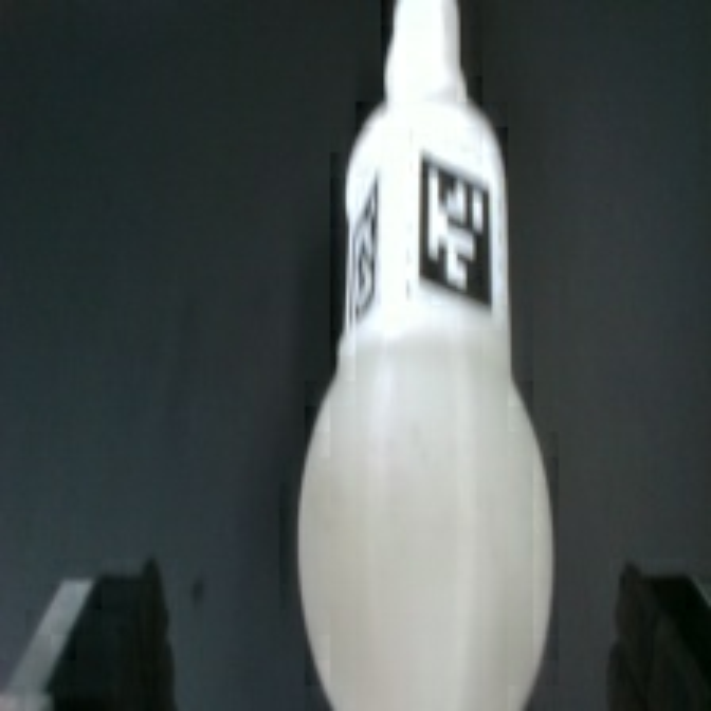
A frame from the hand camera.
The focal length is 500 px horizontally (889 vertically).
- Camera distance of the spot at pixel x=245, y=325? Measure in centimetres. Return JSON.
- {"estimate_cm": 15.8}
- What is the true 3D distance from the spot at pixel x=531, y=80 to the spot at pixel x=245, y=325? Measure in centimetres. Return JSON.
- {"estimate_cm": 10.9}
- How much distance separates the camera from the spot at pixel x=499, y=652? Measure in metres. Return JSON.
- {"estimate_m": 0.096}
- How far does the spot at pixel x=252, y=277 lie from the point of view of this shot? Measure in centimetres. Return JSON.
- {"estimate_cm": 16.0}
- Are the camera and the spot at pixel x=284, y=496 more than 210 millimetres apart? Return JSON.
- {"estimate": false}
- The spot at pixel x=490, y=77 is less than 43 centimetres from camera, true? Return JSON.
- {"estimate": true}
